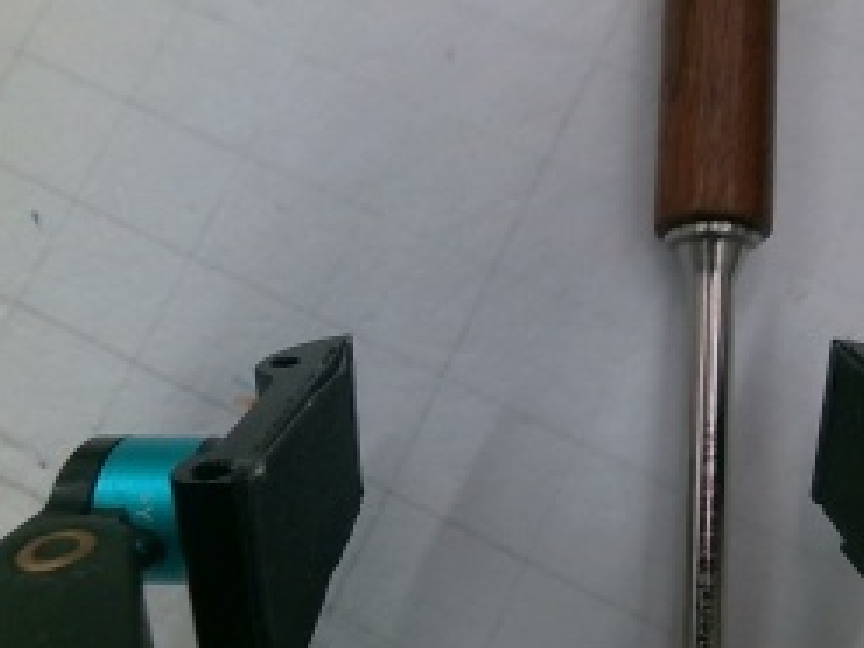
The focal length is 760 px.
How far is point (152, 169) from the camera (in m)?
0.13
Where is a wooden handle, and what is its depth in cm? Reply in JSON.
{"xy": [718, 103], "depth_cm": 11.0}
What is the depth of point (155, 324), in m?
0.12
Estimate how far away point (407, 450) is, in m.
0.12
